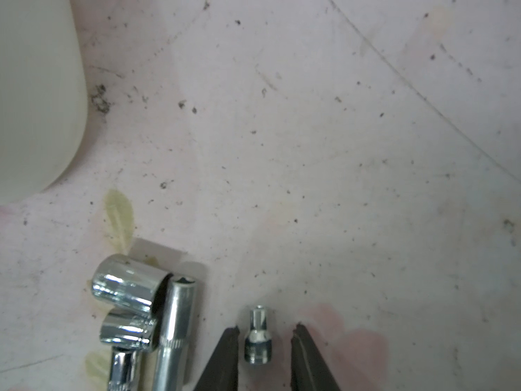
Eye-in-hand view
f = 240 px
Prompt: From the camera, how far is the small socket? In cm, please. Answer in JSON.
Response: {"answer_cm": 9.6}

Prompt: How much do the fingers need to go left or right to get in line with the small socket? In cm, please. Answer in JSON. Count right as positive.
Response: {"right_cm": -0.2}

